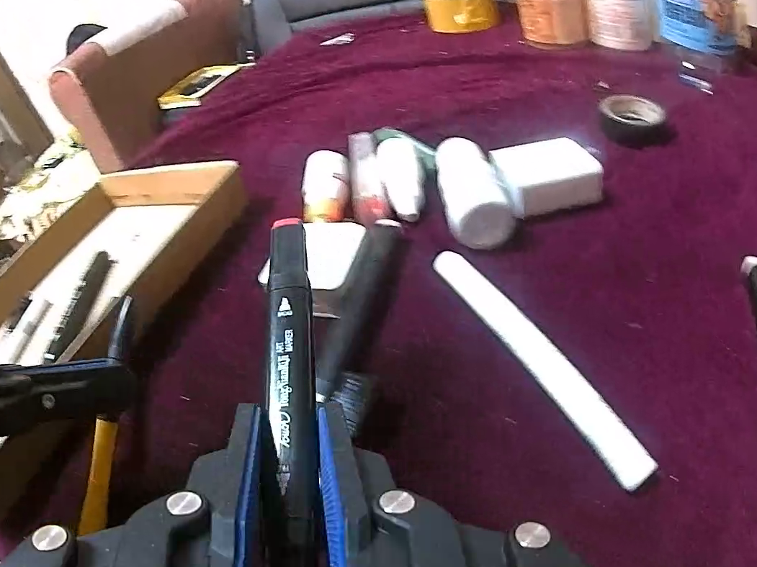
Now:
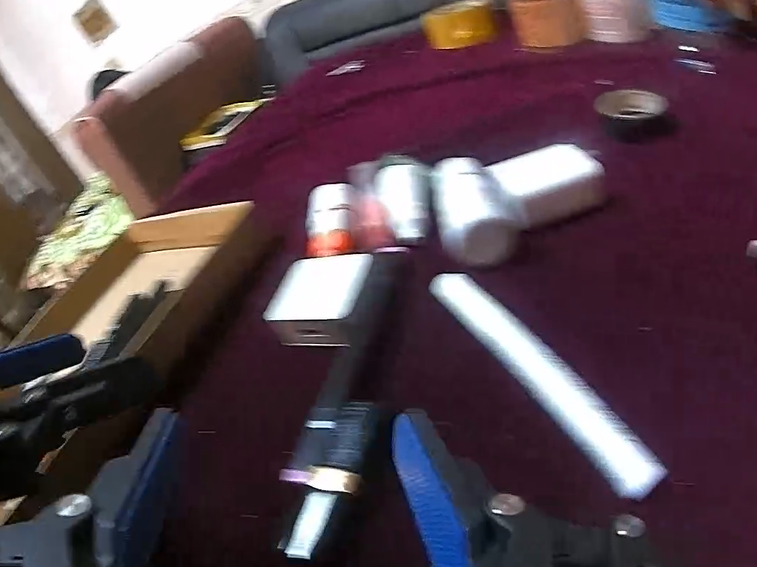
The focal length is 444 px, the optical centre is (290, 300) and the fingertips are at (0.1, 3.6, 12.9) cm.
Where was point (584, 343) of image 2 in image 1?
[580, 334]
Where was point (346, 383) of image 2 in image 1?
[341, 354]
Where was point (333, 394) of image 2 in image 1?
[328, 366]
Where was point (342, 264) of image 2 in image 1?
[336, 233]
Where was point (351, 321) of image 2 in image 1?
[342, 292]
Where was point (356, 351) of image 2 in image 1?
[349, 323]
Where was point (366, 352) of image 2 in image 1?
[361, 324]
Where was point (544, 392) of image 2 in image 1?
[541, 378]
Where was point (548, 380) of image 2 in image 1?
[545, 367]
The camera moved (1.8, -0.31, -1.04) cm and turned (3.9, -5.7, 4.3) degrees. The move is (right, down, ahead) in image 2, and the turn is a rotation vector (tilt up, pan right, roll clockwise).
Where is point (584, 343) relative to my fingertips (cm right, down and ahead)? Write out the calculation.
In image 1: (580, 334)
Lens distortion: large, but it mostly cancels out here
Without the rotation = (580, 334) rotated by (-3.9, 5.7, -4.3) degrees = (653, 343)
Parallax in x = 653 − 584 = 69 px
Pixels from centre = 653 − 290 = 363 px
Depth = (focal length × move right − pixels from centre × move ahead) / parallax = (444 × 1.8 − 363 × (-1.04)) / 69 = (799.2 − (-377.52)) / 69 = 1176.72 / 69 = 17.1 cm
Right of the camera ≈ 13.6 cm
Down from the camera ≈ 2.0 cm
From the fingertips = (right, down, depth) − fingertips = (13.6, 2.0, 17.1) − (0.1, 3.6, 12.9) = (13.5, -1.6, 4.2) cm
If I closed now, would that point be between the fingertips? no
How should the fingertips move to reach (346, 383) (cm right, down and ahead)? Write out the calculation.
In image 1: (341, 354)
Lens distortion: small
Without the rotation = (341, 354) rotated by (-3.9, 5.7, -4.3) degrees = (392, 380)
Parallax in x = 392 − 346 = 46 px
Pixels from centre = 392 − 290 = 102 px
Depth = (focal length × move right − pixels from centre × move ahead) / parallax = (444 × 1.8 − 102 × (-1.04)) / 46 = (799.2 − (-106.08)) / 46 = 905.28 / 46 = 19.7 cm
Right of the camera ≈ 2.6 cm
Down from the camera ≈ 3.8 cm
From the fingertips = (right, down, depth) − fingertips = (2.6, 3.8, 19.7) − (0.1, 3.6, 12.9) = (2.5, 0.2, 6.8) cm
If I closed now, would that point be between the fingertips? no
